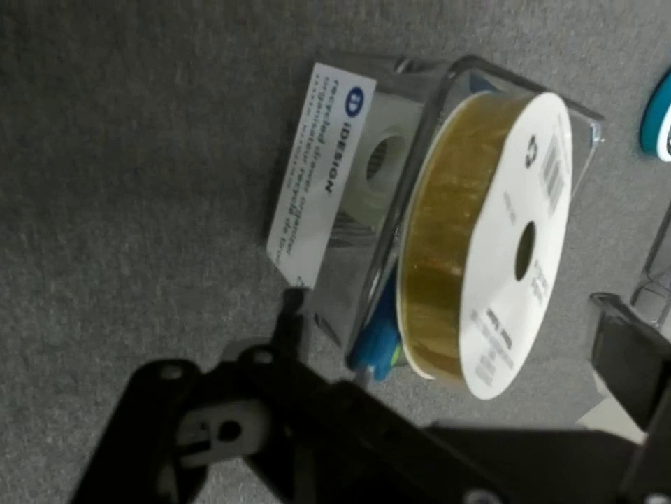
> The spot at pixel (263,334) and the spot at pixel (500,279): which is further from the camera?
the spot at pixel (263,334)
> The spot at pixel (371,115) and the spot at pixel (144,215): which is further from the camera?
the spot at pixel (144,215)
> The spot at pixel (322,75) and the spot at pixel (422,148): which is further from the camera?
the spot at pixel (322,75)
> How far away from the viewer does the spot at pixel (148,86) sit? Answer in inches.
about 6.5 inches
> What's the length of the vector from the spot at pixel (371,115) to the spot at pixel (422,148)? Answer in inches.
about 1.1 inches
